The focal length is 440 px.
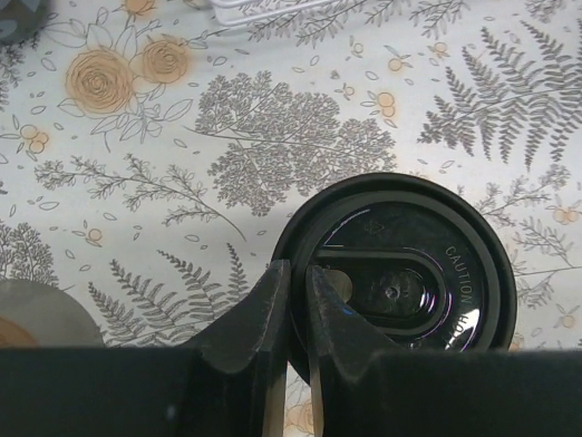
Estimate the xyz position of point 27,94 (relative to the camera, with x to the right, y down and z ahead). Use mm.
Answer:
(-158, -74, 264)

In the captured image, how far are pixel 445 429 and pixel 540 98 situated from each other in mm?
329

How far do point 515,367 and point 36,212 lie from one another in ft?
0.955

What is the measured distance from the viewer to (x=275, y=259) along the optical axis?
15.0 cm

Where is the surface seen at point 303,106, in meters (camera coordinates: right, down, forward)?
(0.008, -0.072, 0.281)

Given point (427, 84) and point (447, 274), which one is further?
point (427, 84)

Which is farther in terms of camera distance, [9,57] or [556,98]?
[556,98]

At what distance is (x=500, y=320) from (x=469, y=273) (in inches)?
0.77

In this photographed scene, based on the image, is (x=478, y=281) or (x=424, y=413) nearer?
(x=424, y=413)

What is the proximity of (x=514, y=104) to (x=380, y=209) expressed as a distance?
0.668 feet

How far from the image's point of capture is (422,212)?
153 mm

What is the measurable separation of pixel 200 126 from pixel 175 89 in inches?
1.06

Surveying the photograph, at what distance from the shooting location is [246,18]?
0.902 feet

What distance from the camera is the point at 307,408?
0.290 m

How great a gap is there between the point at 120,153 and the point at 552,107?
0.291 m

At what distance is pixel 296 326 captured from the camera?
14.4 centimetres

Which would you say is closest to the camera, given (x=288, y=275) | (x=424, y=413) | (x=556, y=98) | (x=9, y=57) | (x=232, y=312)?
(x=424, y=413)

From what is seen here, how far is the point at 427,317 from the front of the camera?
5.73 inches

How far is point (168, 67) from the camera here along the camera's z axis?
0.271 m

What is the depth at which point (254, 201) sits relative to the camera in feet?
0.920

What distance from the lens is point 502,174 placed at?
29.7cm

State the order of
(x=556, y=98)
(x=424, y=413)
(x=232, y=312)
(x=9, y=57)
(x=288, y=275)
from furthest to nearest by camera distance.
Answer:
(x=556, y=98), (x=9, y=57), (x=288, y=275), (x=232, y=312), (x=424, y=413)

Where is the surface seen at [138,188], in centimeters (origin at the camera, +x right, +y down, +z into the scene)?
(-9.4, -1.8, 27.3)
